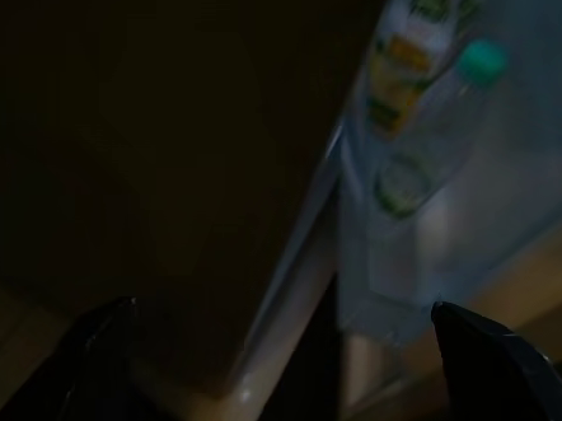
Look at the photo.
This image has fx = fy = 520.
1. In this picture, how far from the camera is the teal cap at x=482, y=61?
29.1 centimetres
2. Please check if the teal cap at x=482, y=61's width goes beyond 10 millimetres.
Yes
